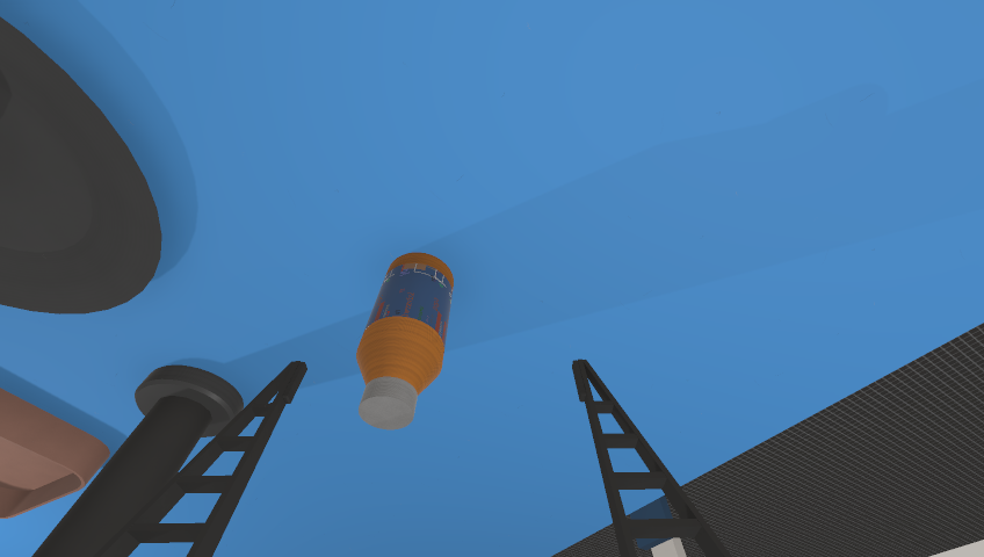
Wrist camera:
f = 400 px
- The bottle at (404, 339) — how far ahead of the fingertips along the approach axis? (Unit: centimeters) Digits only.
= 6.0
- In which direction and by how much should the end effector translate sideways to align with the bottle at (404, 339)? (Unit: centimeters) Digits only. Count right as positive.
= -3.0
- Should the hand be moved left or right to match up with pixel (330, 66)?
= left
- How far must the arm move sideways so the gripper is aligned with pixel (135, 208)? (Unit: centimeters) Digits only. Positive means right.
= -21.8
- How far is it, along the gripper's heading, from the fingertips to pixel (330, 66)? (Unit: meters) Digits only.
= 0.149
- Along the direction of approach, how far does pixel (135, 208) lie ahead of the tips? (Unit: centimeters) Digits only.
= 13.9
